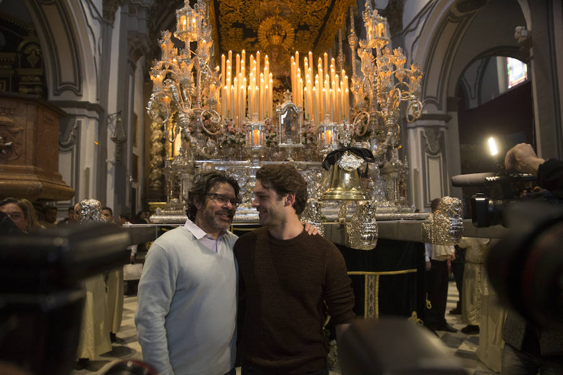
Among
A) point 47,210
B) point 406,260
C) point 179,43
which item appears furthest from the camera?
point 179,43

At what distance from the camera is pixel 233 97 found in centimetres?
496

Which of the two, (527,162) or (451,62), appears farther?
(451,62)

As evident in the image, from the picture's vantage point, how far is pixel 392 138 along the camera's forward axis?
14.5 feet

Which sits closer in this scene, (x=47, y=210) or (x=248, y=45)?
(x=47, y=210)

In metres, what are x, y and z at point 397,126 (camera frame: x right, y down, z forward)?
(1.42, -0.75, 4.36)

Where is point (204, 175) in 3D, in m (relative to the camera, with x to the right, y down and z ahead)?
(-0.46, -0.07, 2.11)

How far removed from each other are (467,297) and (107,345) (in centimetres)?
459

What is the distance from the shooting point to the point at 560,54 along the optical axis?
18.3 feet

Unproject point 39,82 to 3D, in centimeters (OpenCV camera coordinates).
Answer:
(-665, -288, 977)

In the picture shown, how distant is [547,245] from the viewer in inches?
19.5

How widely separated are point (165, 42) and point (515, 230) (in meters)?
4.72

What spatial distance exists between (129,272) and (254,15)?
6.31 metres

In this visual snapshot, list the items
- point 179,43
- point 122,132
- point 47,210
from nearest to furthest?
point 47,210 < point 122,132 < point 179,43

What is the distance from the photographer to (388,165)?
440 cm

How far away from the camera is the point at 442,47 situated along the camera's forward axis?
29.9 ft

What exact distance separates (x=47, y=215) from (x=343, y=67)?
676 cm

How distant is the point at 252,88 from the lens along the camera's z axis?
4.91 m

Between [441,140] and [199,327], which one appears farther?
[441,140]

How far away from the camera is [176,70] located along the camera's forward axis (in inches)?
173

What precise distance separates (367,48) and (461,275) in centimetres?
368

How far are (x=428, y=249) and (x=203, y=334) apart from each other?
4465 mm

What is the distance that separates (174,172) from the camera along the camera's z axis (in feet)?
13.8
